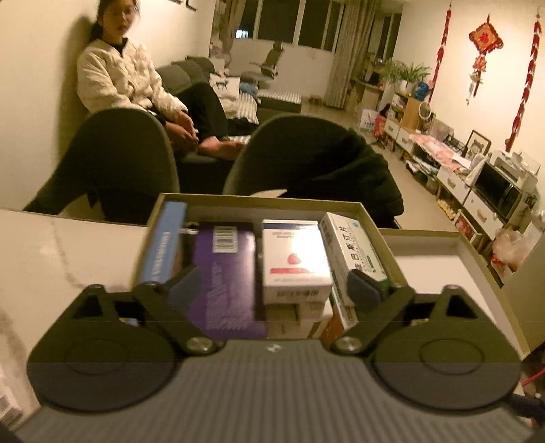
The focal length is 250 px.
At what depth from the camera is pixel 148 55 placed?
88.9 centimetres

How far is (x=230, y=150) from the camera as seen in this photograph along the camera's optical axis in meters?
0.99

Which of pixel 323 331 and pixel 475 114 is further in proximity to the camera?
pixel 475 114

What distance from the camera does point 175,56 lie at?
76.79 inches

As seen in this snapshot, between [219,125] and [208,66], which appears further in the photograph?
[208,66]

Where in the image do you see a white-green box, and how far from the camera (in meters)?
(354, 252), 0.241 meters

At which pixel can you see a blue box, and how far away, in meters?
(164, 249), 0.205 meters

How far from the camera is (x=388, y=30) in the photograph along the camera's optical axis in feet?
10.40

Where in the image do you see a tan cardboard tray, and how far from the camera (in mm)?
(361, 207), 300 mm

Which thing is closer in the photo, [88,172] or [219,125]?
[88,172]

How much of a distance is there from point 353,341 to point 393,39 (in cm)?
456.3

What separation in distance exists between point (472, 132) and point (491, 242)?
3.724ft

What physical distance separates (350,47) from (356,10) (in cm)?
76.1

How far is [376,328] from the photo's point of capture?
0.07 metres

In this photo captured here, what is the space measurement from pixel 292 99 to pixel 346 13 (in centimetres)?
239.7

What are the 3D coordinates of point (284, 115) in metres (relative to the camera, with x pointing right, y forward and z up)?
(0.030, 0.682, 0.272)

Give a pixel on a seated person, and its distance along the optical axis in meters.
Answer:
(119, 74), 0.745 meters

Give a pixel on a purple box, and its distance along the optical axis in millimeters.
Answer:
(223, 273), 228 millimeters

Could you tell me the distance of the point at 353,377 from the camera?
4.6 centimetres

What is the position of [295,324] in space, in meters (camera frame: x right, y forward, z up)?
(0.019, 0.206, -0.098)

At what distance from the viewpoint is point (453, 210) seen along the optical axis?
6.141 ft

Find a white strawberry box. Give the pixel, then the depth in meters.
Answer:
(295, 261), 0.217 meters

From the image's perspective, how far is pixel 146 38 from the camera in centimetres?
126.0
